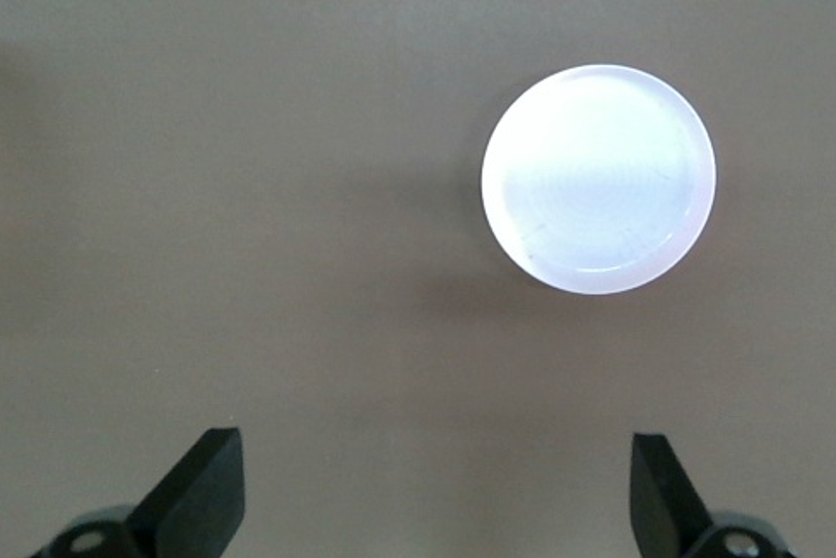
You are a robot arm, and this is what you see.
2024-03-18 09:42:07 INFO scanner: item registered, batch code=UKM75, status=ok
Robot self-check: advance 20 centimeters in gripper direction; still short of the point @ x=600, y=178? Yes.
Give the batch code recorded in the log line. UKM75
Determine whether the point @ x=600, y=178 is positioned to the right of the gripper in the frame. Yes.
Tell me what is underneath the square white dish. The dish is round, and it's on a brownish-grey surface.
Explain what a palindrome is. A palindrome is a word or phrase that reads the same forwards and backwards, such as "level".
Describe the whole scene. The view looks down on a plain brownish-grey surface with a round, shiny white dish at the upper right. Two black gripper fingers reach in from the bottom corners, and soft shadows fall across the surface.
How much up or down, in tool terms, separates the jaws' aim from the point @ x=600, y=178? Answer in a sentence. Viewed through the wrist-mounted camera, the point @ x=600, y=178 is displaced vertically from the gripper's boresight by 4.0 centimeters up.
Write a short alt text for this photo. A round white dish sits on a plain brownish-grey surface, with two dark gripper fingers at the bottom edge.
